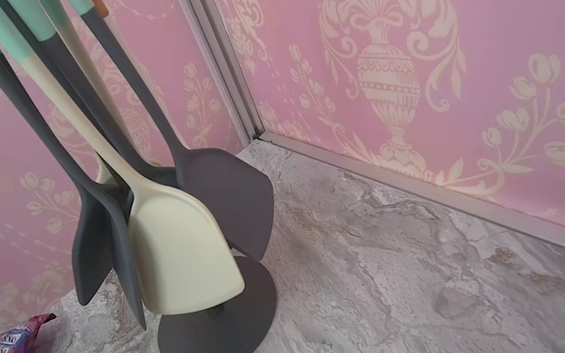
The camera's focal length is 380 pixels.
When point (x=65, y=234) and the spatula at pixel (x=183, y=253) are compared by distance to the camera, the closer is the spatula at pixel (x=183, y=253).
